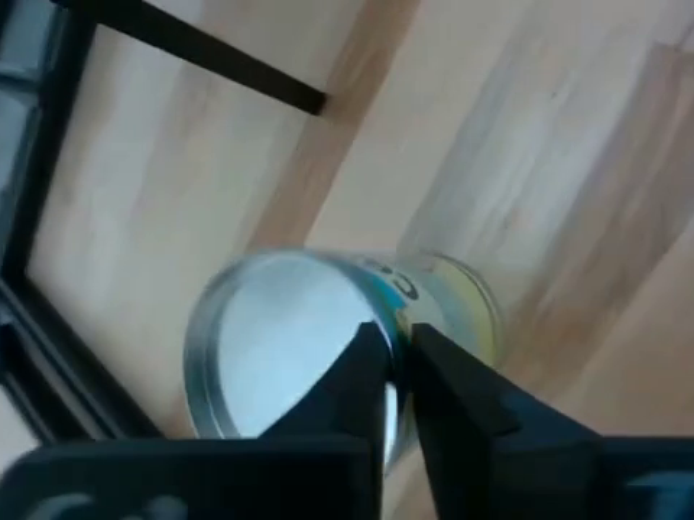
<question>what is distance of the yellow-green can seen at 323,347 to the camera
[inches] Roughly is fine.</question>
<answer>about 4 in</answer>
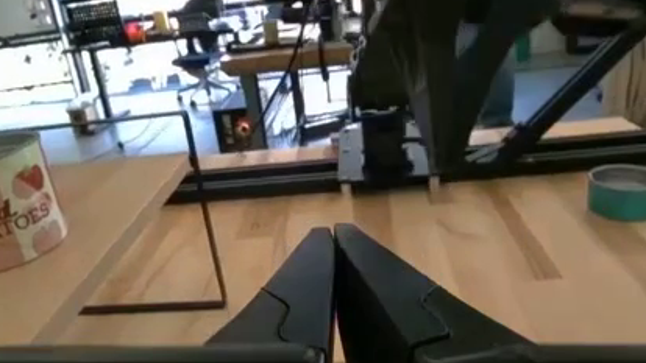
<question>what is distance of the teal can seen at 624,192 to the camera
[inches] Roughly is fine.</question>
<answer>about 20 in</answer>
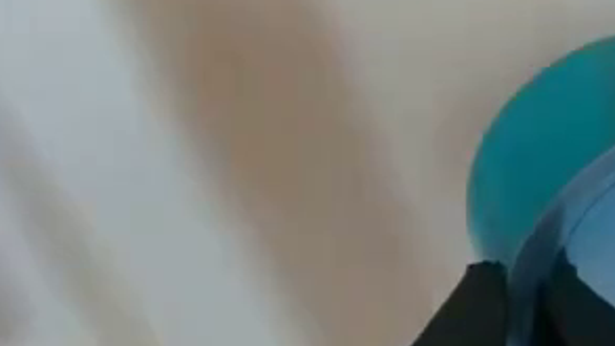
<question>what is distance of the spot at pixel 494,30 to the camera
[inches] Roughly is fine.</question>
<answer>about 5 in</answer>
